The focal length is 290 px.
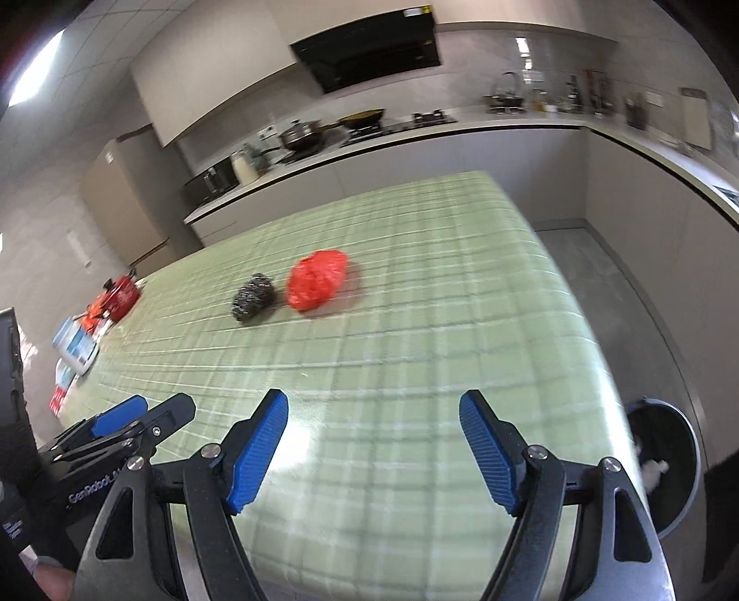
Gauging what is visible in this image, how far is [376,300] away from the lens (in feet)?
1.084

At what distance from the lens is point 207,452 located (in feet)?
0.227

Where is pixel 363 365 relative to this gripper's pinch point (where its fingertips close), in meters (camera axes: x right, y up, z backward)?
(-0.009, -0.009, -0.139)

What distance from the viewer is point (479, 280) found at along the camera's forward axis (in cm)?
30.1

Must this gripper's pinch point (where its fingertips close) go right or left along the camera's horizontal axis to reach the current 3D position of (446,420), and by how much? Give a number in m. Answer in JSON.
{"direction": "right", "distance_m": 0.057}

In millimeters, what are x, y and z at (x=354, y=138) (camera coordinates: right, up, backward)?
(-111, 1158, -1568)

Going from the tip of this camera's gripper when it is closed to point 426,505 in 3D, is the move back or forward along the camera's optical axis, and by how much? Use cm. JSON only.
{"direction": "forward", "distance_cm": 3.4}

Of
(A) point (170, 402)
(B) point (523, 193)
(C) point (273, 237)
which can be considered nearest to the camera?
(A) point (170, 402)

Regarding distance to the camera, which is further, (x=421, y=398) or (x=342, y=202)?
(x=342, y=202)

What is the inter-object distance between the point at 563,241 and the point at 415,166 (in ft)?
3.633

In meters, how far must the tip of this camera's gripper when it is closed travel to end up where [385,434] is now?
0.102

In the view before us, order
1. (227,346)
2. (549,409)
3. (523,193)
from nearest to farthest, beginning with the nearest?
(549,409) → (227,346) → (523,193)

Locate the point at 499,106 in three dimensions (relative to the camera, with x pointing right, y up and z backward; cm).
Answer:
(84.1, 138.4, -132.7)

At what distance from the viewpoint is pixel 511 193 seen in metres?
1.521

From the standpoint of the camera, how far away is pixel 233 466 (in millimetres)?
67

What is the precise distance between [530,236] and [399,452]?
32.1 cm

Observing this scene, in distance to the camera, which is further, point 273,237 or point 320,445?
point 273,237

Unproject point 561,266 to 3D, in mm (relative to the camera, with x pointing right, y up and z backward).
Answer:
(1138, 308, -1399)

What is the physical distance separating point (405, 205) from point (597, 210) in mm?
1699

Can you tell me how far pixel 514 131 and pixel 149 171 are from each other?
2.674 m

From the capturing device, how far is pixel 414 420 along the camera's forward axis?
21.4 cm

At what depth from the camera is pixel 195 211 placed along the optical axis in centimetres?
191.4

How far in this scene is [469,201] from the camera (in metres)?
0.443

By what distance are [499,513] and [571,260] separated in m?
1.778

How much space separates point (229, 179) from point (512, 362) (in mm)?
2282

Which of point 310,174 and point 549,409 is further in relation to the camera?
point 310,174

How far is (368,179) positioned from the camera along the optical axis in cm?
158.5
